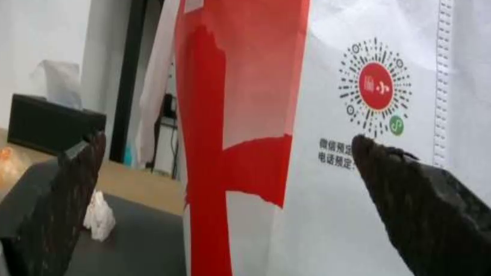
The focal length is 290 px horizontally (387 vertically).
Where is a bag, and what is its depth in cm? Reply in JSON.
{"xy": [313, 37], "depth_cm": 17.5}
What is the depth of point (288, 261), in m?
0.168
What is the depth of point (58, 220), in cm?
8.6
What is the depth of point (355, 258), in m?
0.168
